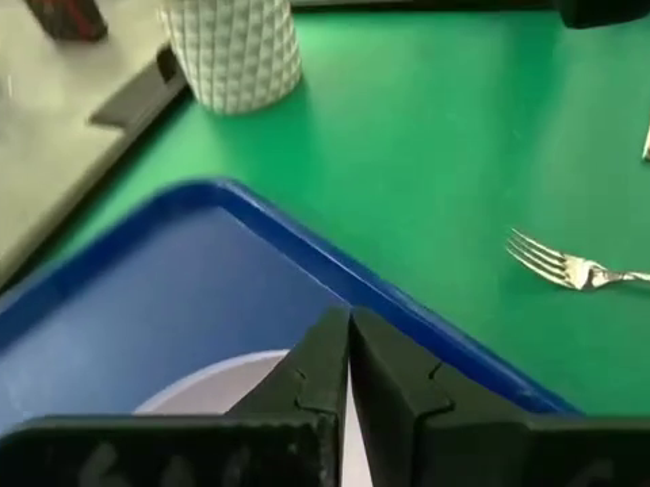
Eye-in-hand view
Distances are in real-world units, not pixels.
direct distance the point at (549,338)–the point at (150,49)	316 cm.
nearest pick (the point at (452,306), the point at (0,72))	The point at (452,306).
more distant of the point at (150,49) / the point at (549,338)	The point at (150,49).
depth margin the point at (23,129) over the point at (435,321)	228 cm.
